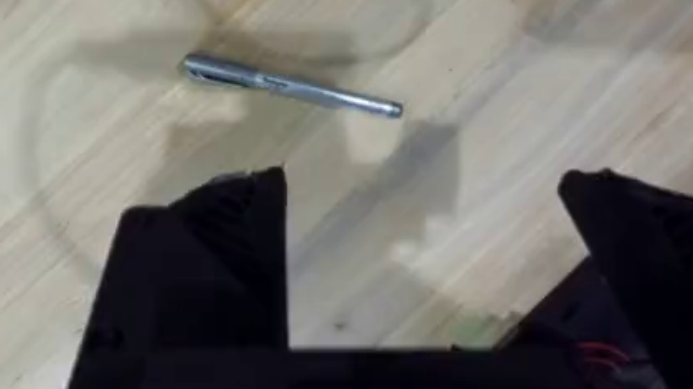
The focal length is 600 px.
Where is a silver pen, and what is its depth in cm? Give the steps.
Position in the image: (291, 89)
Endpoints: (181, 63), (403, 109)
Span in pixels = sqrt((403 - 181)^2 + (109 - 63)^2) = 227 px
Physical span: about 14.4 cm
Distance = focal length * physical span / span in pixels = 600 * 14.4 / 227 = 38.1 cm
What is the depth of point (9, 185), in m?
0.372
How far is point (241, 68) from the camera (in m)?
0.375
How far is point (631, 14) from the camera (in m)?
0.407
